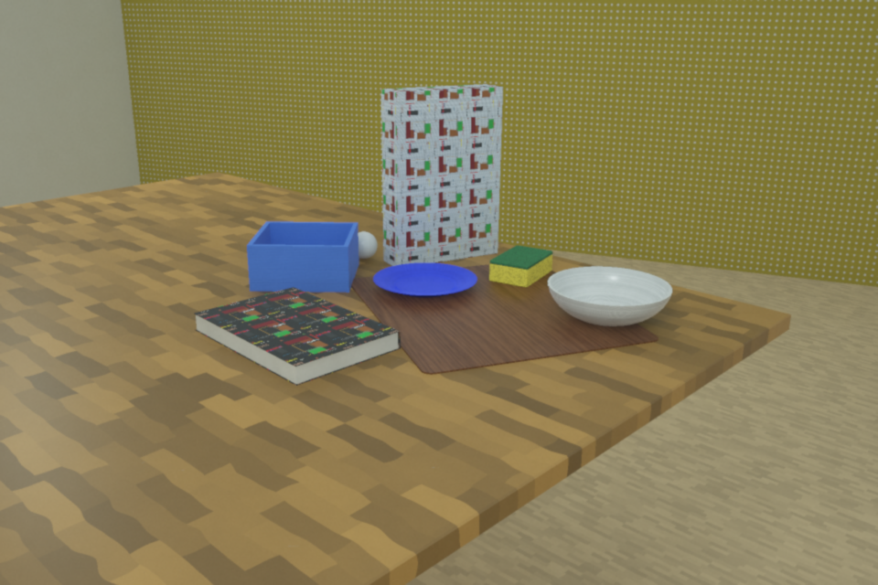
### How long would a straight line from the box at (441, 172) to the spot at pixel (300, 367) be?
[1] 12 cm [2] 56 cm [3] 26 cm
[2] 56 cm

### how much further back is the spot at pixel (118, 34) compared to the box at (441, 172)
[1] 169 cm [2] 358 cm [3] 762 cm
[2] 358 cm

### how far between the bin at (304, 260) and the bowl at (611, 292)
[1] 49 cm [2] 30 cm
[1] 49 cm

### If you measured from the camera, would the spot at pixel (164, 325) or the ball at (367, 245) be closer?
[1] the ball at (367, 245) [2] the spot at pixel (164, 325)
[2] the spot at pixel (164, 325)

### Using depth, how far is the spot at pixel (766, 489) from the ball at (367, 245)?
[1] 226 cm [2] 146 cm [3] 94 cm
[2] 146 cm

### Need depth of the bin at (304, 260) from the camera.
[1] 137 cm [2] 52 cm [3] 84 cm
[1] 137 cm

### I want to know how far the spot at pixel (604, 259) is from the camera.
[1] 439 cm [2] 187 cm [3] 287 cm
[1] 439 cm

